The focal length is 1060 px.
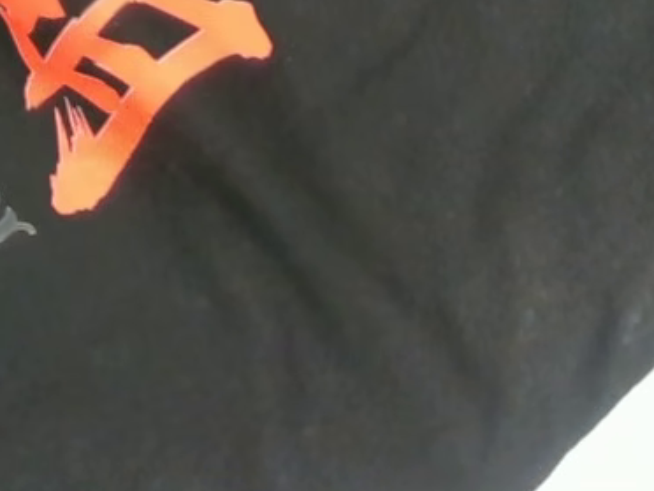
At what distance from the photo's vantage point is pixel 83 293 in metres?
0.23

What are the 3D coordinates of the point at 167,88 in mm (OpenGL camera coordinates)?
(-33, 32, -218)

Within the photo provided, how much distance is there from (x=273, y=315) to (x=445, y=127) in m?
0.05

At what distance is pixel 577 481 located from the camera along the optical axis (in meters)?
0.22

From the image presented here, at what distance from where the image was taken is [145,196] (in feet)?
0.73

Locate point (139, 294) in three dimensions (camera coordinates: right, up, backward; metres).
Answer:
(-0.040, -0.011, -0.226)

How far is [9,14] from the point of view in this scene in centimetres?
21.7

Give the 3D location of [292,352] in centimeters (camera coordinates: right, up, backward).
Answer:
(-0.7, -2.3, -22.5)

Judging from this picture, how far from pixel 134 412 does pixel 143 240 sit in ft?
0.12

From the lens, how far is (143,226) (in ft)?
0.73

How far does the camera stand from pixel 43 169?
0.22 m

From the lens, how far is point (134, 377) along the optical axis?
228mm

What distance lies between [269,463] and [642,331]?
82mm

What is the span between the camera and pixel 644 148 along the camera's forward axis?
0.21 meters

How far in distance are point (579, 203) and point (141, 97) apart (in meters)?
0.09

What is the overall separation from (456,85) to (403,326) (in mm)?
51

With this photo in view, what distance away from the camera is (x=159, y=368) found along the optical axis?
22.7 centimetres
